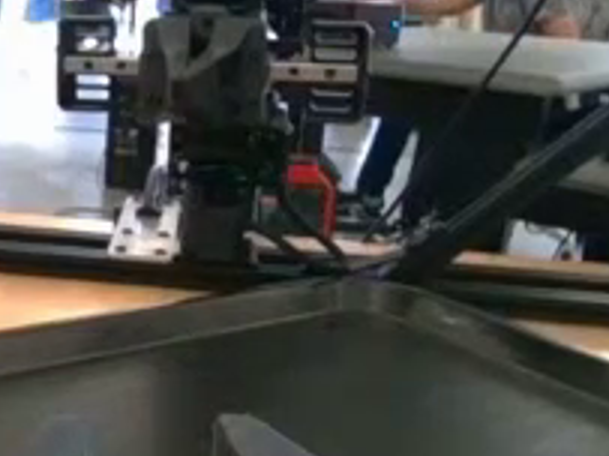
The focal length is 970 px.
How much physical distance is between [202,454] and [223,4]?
0.27 metres

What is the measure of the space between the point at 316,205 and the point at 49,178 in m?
3.67

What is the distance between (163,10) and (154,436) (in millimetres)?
272

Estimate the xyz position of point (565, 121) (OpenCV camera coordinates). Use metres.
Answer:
(0.249, -0.104, 1.073)

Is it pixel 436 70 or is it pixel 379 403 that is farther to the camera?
pixel 436 70

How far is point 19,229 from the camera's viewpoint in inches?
31.21

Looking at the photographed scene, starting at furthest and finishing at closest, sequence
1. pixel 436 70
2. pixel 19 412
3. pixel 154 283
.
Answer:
pixel 436 70
pixel 154 283
pixel 19 412

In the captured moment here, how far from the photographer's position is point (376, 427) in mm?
557

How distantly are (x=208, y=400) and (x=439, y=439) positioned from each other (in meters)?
0.13

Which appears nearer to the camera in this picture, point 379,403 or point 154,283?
point 379,403

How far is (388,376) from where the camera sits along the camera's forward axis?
2.077 ft

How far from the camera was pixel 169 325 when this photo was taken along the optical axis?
635 mm

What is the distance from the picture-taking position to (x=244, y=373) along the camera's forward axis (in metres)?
0.60

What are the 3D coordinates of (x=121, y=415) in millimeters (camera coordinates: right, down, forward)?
(-99, 102, 520)

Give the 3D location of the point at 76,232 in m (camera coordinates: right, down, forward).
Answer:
(-0.191, 0.003, 0.804)

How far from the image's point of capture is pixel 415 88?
3.512 feet

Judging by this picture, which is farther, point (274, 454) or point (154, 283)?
point (154, 283)

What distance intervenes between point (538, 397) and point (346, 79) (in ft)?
0.73

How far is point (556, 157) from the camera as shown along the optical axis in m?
0.76

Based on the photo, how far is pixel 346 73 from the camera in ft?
1.95

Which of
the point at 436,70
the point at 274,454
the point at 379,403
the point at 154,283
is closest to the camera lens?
the point at 274,454

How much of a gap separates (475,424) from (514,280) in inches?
10.29

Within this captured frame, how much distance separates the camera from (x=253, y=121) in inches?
22.58
